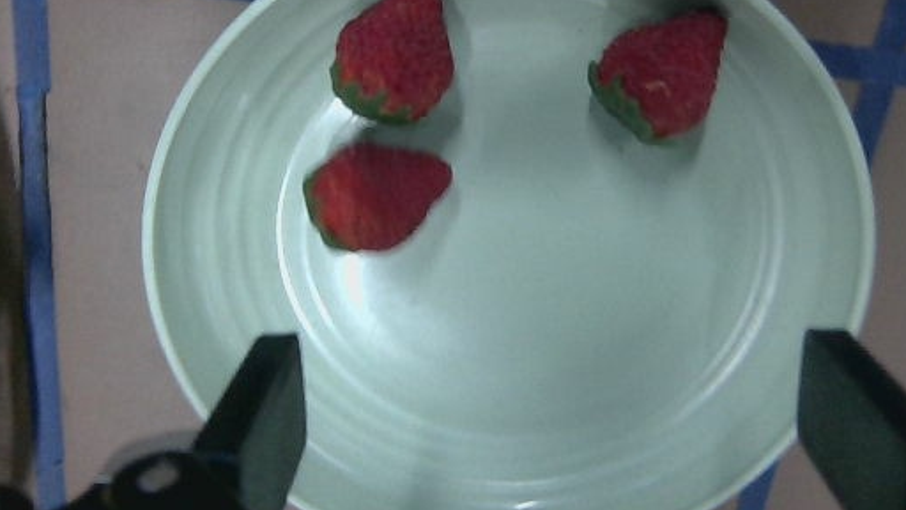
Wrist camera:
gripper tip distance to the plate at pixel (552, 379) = 0.094 meters
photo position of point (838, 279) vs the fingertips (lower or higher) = higher
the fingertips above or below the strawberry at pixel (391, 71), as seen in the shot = below
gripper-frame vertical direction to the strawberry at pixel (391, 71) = up
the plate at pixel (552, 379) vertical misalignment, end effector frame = down: 0.046 meters
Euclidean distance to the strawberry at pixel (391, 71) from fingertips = 0.078 meters
